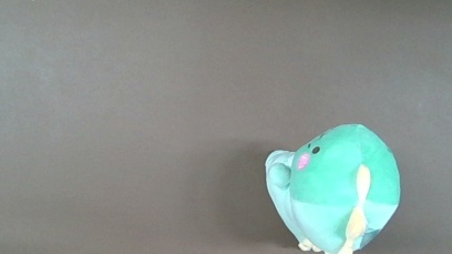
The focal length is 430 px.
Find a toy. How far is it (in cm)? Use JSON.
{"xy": [335, 190], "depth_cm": 38.8}
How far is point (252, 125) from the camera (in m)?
0.556
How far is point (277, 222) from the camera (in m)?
0.571
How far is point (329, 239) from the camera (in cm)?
40.4
